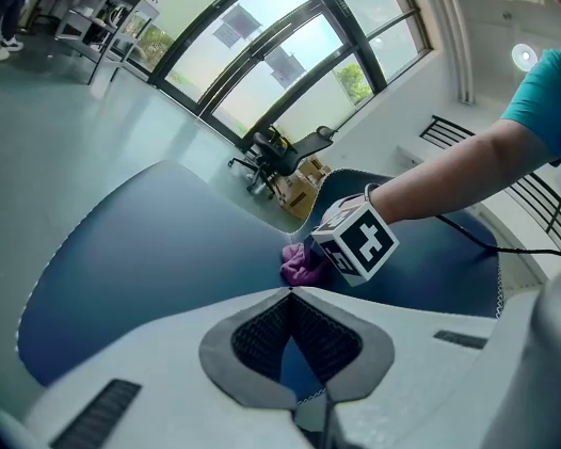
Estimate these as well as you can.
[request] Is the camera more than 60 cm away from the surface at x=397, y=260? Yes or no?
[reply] No.
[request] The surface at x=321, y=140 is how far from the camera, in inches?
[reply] That's 68.6 in.
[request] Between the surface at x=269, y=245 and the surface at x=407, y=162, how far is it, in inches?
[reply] Around 175.8 in, point to point.
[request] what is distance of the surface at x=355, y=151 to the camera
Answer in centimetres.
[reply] Around 263.5 cm.
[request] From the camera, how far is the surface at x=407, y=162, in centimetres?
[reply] I'd say 311.6 cm.
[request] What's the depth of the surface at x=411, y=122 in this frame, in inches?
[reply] It's roughly 92.0 in from the lens.
